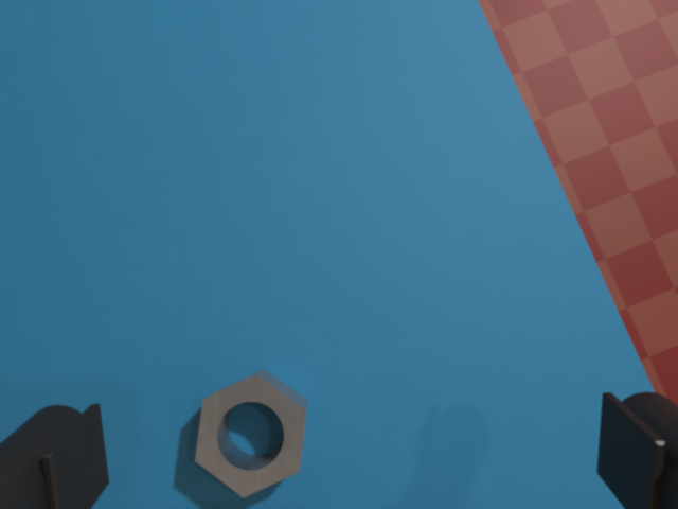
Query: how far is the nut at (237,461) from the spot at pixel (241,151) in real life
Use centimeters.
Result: 10.5 cm
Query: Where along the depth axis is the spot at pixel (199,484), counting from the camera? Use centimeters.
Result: 18.2 cm
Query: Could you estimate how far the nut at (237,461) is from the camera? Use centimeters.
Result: 17.1 cm
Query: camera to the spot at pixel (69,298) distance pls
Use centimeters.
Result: 18.7 cm
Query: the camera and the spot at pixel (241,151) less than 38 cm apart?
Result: yes
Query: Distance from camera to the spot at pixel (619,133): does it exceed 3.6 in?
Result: yes
